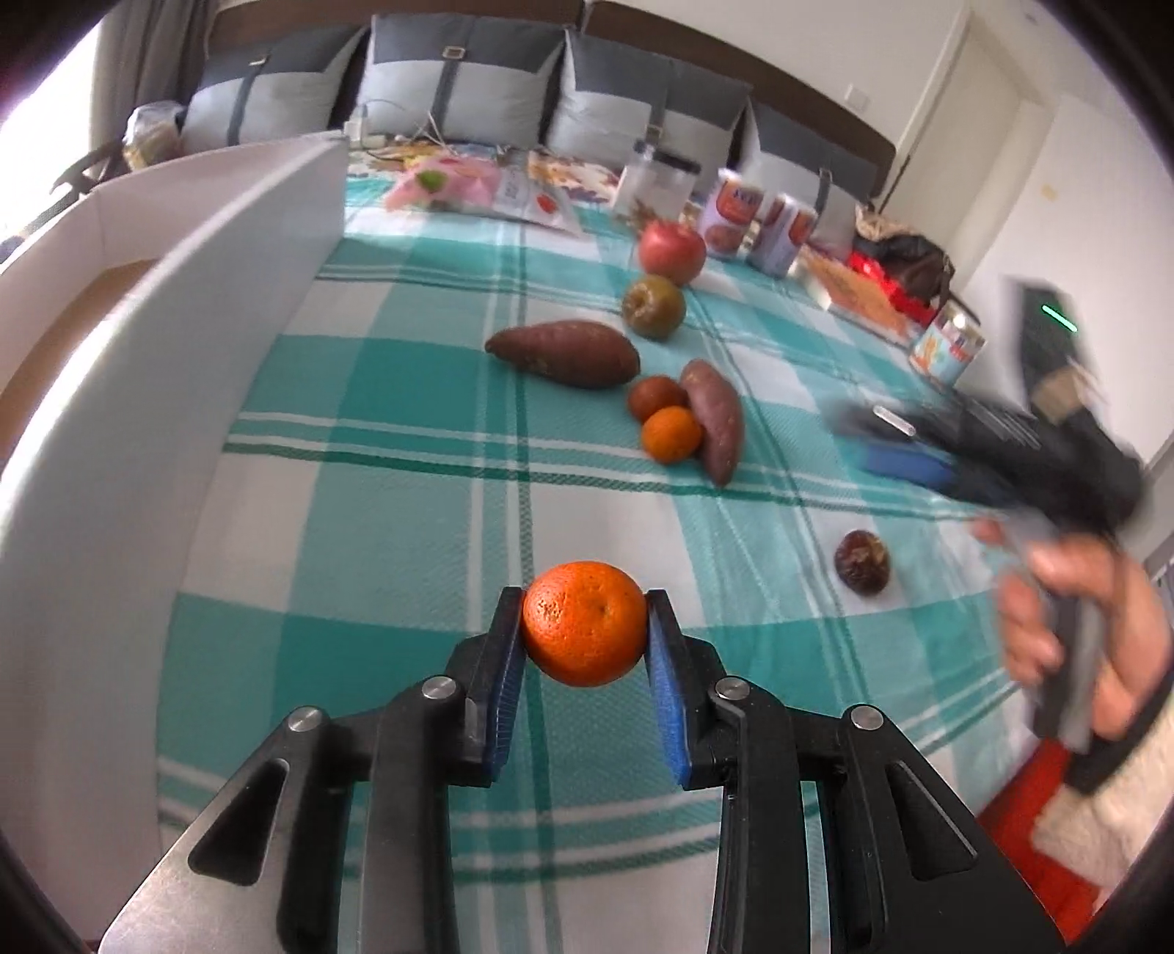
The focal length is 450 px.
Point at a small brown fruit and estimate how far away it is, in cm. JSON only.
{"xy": [655, 397], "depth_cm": 24.3}
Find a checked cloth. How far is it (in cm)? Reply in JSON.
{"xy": [412, 412], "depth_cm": 21.8}
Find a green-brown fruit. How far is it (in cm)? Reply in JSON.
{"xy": [654, 307], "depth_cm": 30.0}
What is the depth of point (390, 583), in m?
0.164
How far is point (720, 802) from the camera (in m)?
0.139
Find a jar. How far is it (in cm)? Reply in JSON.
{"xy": [657, 184], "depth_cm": 42.5}
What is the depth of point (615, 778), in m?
0.139
